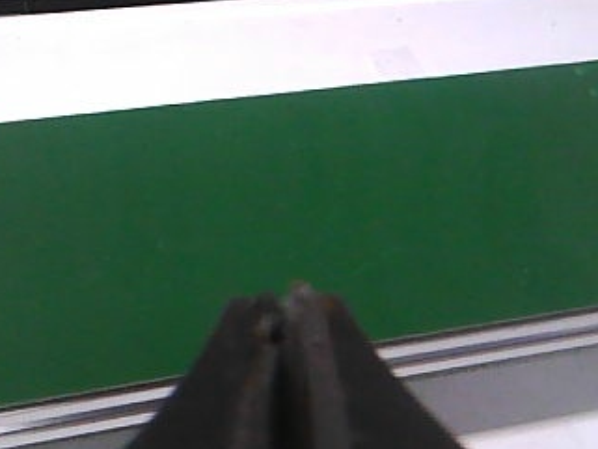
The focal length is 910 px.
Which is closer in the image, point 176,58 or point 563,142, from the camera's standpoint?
point 563,142

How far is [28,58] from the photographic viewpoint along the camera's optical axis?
1.810 ft

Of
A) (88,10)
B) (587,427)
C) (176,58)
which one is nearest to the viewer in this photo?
(587,427)

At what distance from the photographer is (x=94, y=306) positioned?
13.32 inches

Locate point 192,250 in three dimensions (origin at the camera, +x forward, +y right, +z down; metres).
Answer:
(0.361, -0.042, 0.010)

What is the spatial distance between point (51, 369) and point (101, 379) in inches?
0.70

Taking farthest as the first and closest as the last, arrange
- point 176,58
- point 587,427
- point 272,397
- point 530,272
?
1. point 176,58
2. point 587,427
3. point 530,272
4. point 272,397

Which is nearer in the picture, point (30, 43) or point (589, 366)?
point (589, 366)

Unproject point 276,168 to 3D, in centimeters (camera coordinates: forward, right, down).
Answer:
(39.8, -1.0, -2.4)

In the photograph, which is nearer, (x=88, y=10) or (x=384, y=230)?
(x=384, y=230)

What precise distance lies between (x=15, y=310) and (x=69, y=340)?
0.025 metres

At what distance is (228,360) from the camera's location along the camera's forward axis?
9.9 centimetres

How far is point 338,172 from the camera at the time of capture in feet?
1.308

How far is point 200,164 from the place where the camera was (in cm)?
39.7

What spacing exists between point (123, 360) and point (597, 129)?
24.3cm

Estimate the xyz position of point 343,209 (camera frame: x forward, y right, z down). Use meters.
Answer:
(0.383, 0.019, -0.006)

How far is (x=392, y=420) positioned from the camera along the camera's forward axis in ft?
0.287

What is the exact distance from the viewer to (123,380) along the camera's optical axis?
317mm

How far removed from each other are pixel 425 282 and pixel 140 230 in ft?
0.376

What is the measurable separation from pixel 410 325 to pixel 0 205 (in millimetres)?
171

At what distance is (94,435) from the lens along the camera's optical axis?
13.07 inches

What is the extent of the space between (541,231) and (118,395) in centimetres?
18.1

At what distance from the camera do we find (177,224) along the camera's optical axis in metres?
0.371
